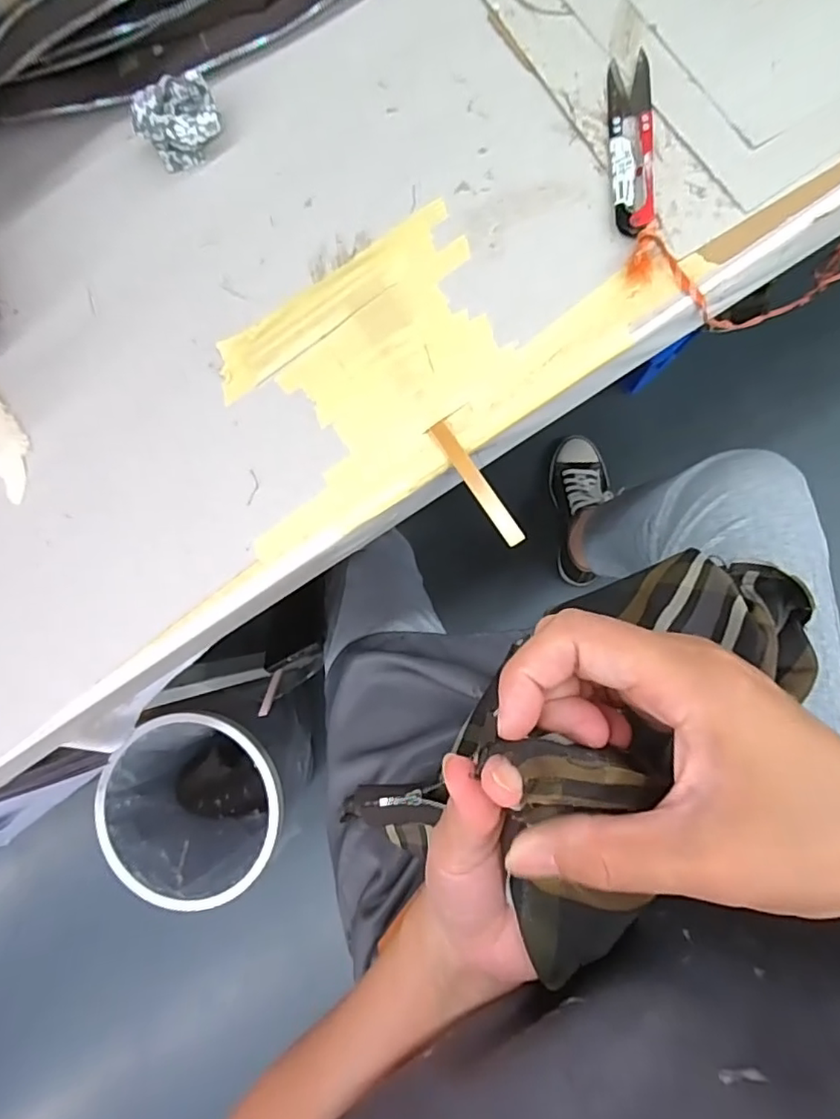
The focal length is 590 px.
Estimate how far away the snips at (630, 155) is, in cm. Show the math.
Endpoints: (638, 54), (642, 231)
True size ≈ 9.6 cm
Size in pixels = √((642 - 638)² + (231 - 54)²) = 177 px
Depth = focal length · true size / size in pixels = 590 · 9.6 / 177 = 32.0 cm
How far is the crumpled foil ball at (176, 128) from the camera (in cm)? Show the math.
Endpoints: (155, 83), (202, 163)
True size ≈ 5.5 cm
Size in pixels = √((202 - 155)² + (163 - 83)²) = 93 px
Depth = focal length · true size / size in pixels = 590 · 5.5 / 93 = 34.9 cm
